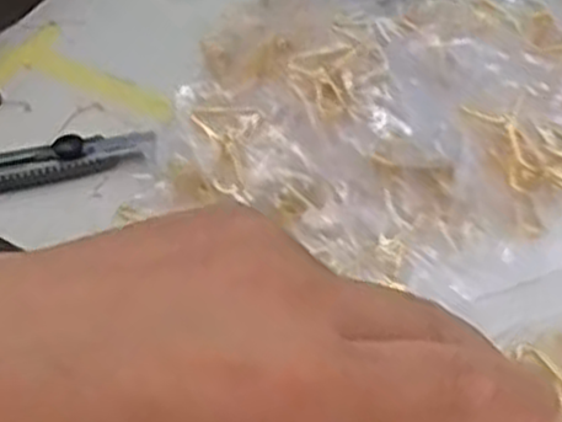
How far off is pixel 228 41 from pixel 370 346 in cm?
53.4

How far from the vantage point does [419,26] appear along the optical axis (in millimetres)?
657

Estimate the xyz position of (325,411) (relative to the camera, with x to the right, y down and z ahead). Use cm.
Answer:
(1.1, 4.9, 23.8)

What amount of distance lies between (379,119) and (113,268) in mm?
374

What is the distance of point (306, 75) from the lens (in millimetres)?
643

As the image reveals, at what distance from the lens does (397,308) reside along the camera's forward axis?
0.874 ft

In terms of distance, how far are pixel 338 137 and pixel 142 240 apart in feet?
1.180

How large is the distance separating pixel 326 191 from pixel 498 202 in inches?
4.21

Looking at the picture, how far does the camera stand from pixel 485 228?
0.577 meters

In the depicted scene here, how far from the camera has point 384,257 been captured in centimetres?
57.1

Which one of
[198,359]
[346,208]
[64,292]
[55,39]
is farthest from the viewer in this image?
[55,39]

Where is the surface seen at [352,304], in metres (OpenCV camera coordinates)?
(0.019, 0.025, 0.254)

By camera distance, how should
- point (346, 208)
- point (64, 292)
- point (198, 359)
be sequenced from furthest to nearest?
point (346, 208) → point (64, 292) → point (198, 359)

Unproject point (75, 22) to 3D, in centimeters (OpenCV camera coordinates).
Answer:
(-17.6, -16.1, 80.2)

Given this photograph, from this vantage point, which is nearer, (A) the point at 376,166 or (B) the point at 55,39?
(A) the point at 376,166

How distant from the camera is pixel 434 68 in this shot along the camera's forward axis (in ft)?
2.101

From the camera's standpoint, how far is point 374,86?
623mm

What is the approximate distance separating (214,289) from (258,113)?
386 mm

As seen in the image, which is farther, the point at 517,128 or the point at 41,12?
the point at 41,12

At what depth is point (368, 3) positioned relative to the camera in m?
0.772

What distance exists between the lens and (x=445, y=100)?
2.047ft

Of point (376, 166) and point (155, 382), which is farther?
point (376, 166)

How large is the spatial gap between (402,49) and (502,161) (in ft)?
0.333
